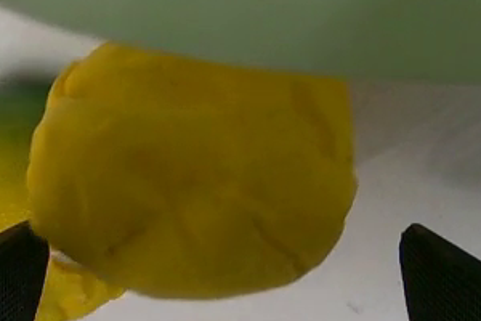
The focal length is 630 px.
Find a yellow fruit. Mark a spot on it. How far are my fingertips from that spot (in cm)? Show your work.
Where the fingertips would meet: pixel (223, 238), depth: about 14.9 cm
Yellow fruit: pixel (188, 178), depth: about 11.8 cm
Ahead = object depth - fingertip depth = 11.8 - 14.9 = -3.1 cm
Right of the fingertips: about -0.5 cm
Down from the fingertips: about -1.5 cm
Total distance = sqrt(ahead^2 + right^2 + down^2) = sqrt((-3.1)^2 + (-0.5)^2 + (-1.5)^2) = 3.5 cm
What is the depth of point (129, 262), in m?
0.123
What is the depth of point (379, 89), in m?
0.141
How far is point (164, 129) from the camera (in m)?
0.117
